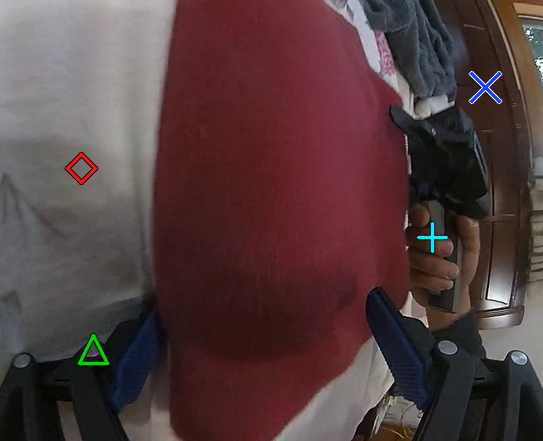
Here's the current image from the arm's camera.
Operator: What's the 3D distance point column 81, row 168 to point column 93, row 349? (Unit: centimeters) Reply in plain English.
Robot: Roughly 5.3 cm in a straight line.
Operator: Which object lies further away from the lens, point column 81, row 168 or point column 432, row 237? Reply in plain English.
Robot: Point column 432, row 237 sits farther back.
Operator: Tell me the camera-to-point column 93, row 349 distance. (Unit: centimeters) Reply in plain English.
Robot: 6.4 cm or so.
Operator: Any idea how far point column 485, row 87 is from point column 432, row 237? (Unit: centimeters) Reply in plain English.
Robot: I get 113.1 cm.
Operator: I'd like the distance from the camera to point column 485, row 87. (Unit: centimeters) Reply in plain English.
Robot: Depth: 83.0 cm.
